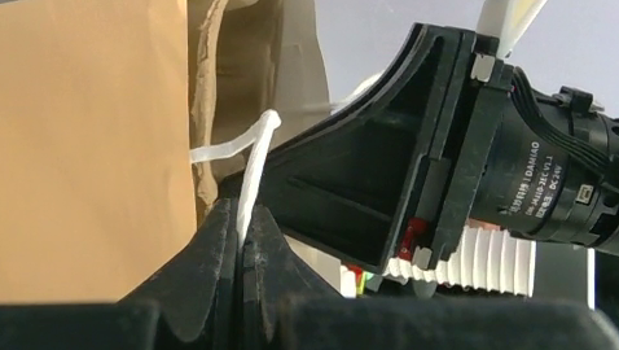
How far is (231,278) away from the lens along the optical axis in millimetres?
91

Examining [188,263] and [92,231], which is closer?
[188,263]

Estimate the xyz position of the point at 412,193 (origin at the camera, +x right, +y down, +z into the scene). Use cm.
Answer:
(3.9, 0.7, 22.6)

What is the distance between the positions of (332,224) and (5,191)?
0.154 metres

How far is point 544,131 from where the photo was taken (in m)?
0.227

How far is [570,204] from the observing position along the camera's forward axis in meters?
0.229

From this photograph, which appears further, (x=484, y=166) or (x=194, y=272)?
(x=484, y=166)

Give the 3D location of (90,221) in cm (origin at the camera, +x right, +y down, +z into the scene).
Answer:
(-9.4, 2.0, 23.2)

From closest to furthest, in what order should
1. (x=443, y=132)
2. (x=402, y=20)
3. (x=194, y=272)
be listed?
1. (x=194, y=272)
2. (x=443, y=132)
3. (x=402, y=20)

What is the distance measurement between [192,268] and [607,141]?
0.639 ft

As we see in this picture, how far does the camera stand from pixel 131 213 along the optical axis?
8.76 inches

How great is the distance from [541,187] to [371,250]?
71 millimetres

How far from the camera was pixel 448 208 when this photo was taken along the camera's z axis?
0.227 meters

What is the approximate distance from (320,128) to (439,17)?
0.533 meters

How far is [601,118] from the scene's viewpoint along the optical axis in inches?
9.45

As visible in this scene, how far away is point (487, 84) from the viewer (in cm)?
21.1

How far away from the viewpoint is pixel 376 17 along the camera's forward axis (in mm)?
740

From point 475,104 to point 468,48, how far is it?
0.83 inches

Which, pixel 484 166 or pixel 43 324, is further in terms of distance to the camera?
pixel 484 166

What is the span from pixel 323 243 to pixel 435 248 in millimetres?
46

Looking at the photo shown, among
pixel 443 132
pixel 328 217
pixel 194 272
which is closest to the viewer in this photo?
pixel 194 272

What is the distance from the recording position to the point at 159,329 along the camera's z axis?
0.126 ft

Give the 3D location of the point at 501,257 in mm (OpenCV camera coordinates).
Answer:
(251, 107, 779)
